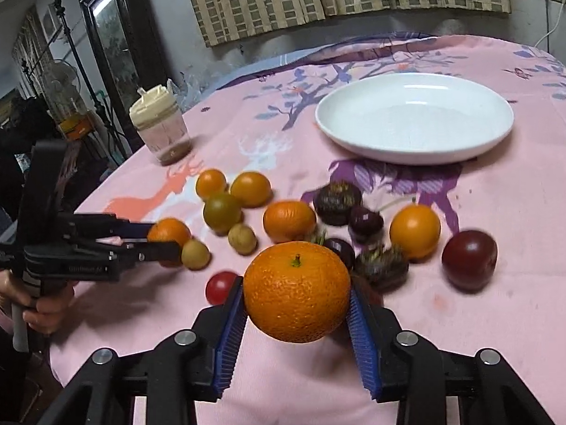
- If the tangerine stays put, which way does the dark red plum go to reach it, right or left?
A) left B) right
- A)
- Is the tangerine supposed to come closer to the camera or go farther from the camera to get to the dark red plum?
A) closer B) farther
- B)
- For grasp planning: is the width of the tangerine more than 2 cm?
A) Yes B) No
- A)
